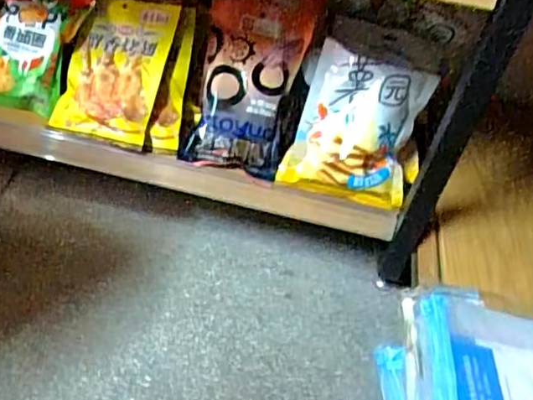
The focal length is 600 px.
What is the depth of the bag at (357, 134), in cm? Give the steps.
Edges: (393, 54), (349, 199)
Actual size ≈ 20.9 cm
Apparent size = sqrt((393 - 349)^2 + (199 - 54)^2) = 152 px
Distance = focal length * actual size / apparent size = 600 * 20.9 / 152 = 82.5 cm
